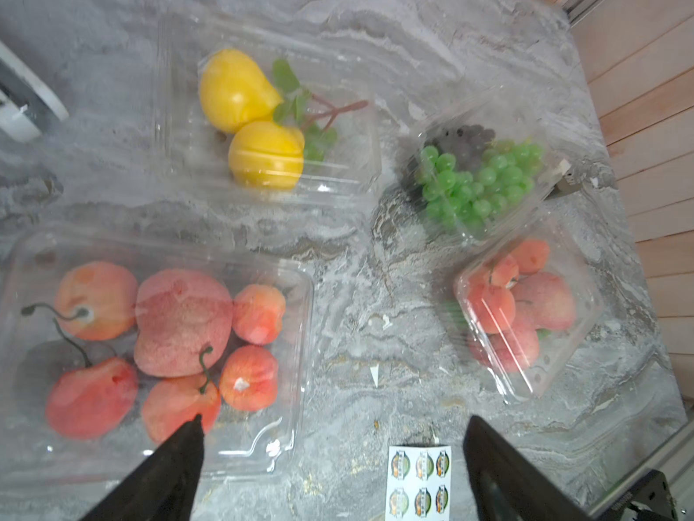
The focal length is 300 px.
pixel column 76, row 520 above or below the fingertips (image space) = below
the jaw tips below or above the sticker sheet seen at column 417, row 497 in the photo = above
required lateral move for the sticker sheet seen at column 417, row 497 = right
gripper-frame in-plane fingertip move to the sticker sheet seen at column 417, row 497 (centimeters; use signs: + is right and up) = (8, -22)
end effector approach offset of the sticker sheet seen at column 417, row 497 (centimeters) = 9
